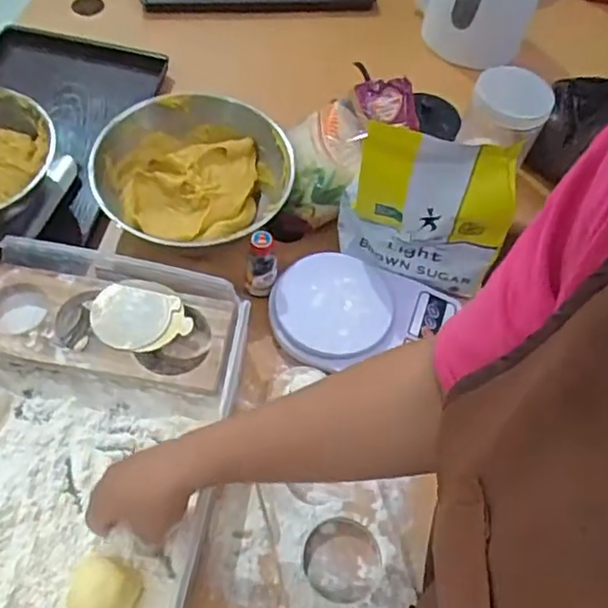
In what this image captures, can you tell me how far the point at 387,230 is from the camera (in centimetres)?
65.9

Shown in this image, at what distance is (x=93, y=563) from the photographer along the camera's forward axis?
486mm

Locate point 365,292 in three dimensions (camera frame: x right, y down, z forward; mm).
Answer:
(66, -12, 661)

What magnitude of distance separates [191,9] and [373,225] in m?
0.539

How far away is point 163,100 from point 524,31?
0.649m

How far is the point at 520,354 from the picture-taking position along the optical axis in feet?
0.871

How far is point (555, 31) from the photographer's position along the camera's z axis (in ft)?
3.473

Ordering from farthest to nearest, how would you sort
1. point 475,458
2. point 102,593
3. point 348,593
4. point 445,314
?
1. point 445,314
2. point 348,593
3. point 102,593
4. point 475,458

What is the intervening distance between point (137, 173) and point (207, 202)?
0.091 m

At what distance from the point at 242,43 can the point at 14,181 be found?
1.790 feet

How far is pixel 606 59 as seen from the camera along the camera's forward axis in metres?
1.153

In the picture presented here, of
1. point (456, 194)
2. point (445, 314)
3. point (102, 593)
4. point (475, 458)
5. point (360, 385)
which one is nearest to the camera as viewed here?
point (475, 458)

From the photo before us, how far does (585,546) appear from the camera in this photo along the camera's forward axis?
214 mm

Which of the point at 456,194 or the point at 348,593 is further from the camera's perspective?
the point at 456,194

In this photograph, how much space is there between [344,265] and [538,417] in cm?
44.8

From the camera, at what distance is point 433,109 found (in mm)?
676

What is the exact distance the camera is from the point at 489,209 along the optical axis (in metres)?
0.588

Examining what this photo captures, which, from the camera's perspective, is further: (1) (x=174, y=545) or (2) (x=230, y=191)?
(2) (x=230, y=191)

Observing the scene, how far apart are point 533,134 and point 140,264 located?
1.581 ft

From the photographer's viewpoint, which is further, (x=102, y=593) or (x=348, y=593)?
(x=348, y=593)

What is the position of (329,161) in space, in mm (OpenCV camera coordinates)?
(28, -158, 675)

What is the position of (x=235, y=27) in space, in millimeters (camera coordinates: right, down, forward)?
(-113, -455, 998)

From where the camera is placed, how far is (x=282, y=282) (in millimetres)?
654
